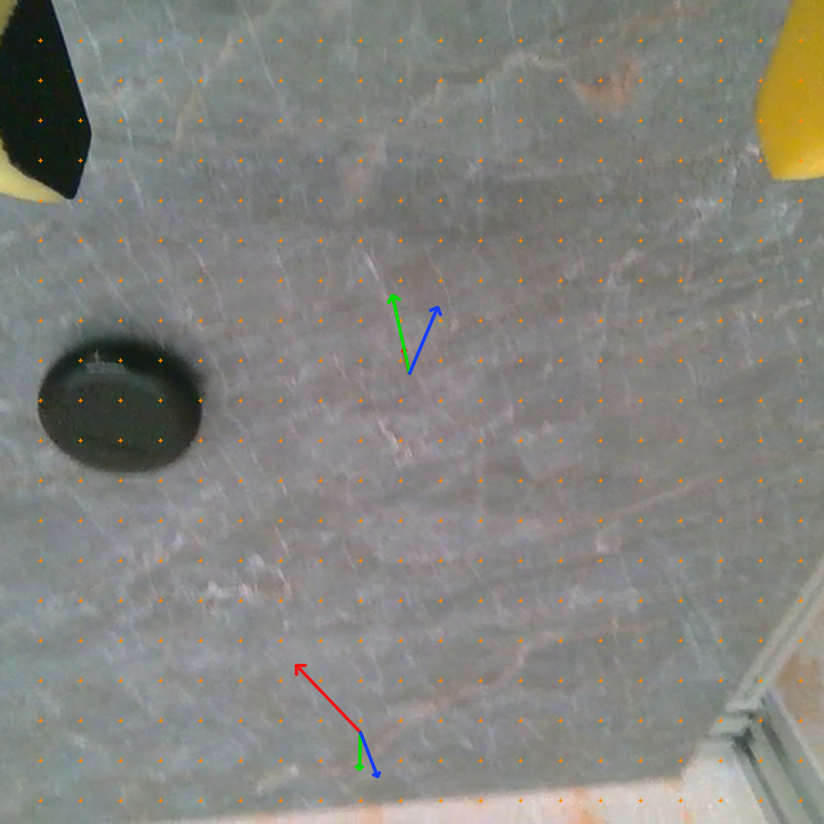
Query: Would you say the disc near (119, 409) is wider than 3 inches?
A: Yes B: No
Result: B
